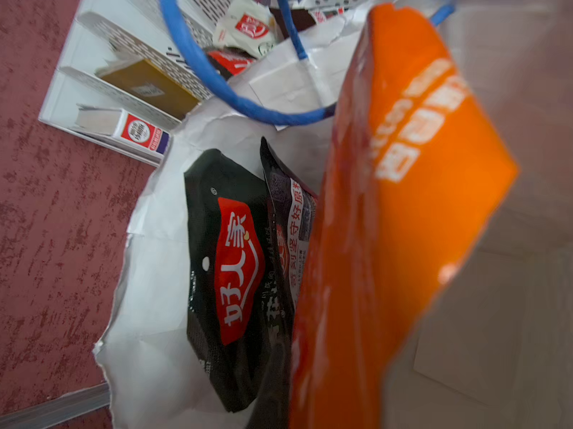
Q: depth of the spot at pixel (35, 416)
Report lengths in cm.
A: Roughly 48.9cm
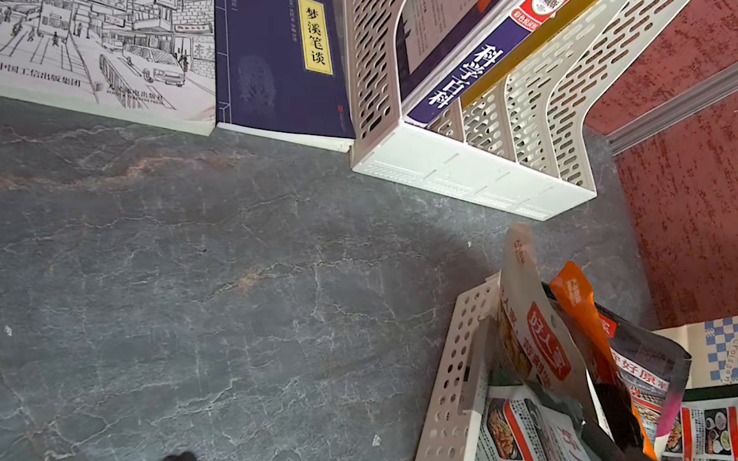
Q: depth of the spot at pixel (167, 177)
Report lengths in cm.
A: Roughly 34.8cm
